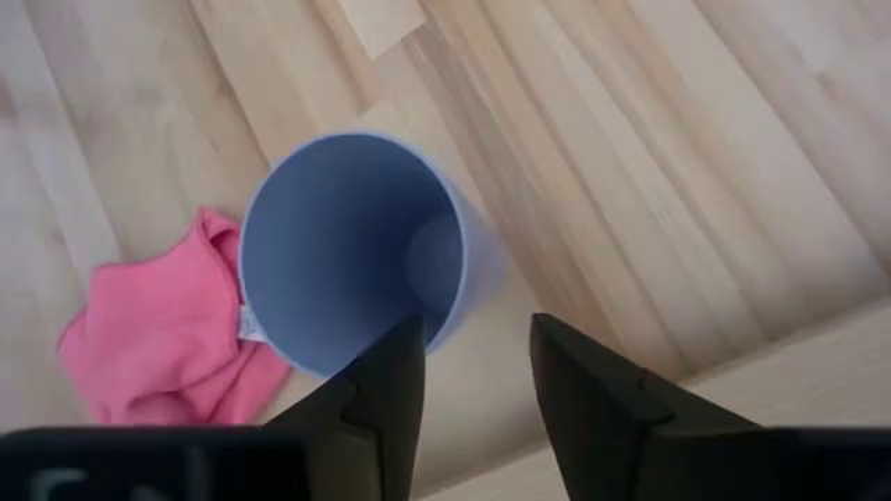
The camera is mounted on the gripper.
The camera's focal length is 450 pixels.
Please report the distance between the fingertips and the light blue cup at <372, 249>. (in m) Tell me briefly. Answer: My estimate: 0.121 m.
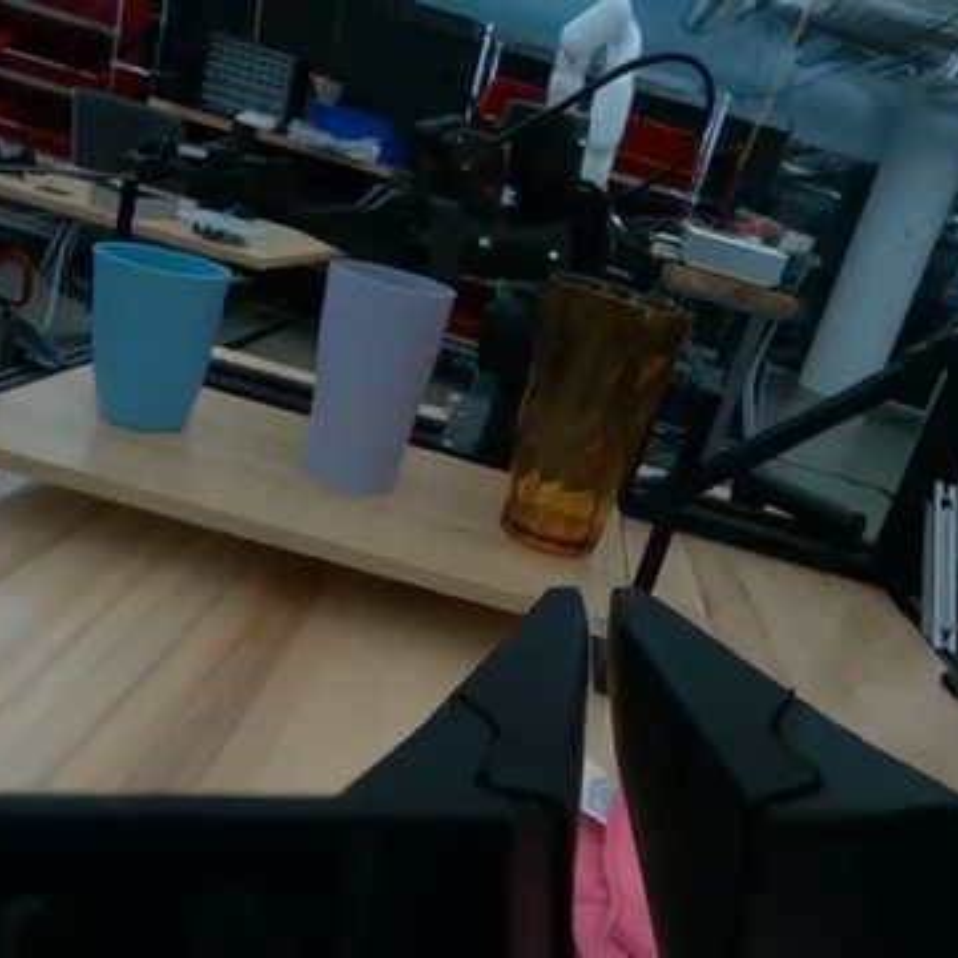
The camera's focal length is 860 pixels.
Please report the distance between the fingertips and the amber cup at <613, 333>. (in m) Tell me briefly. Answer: My estimate: 0.392 m.
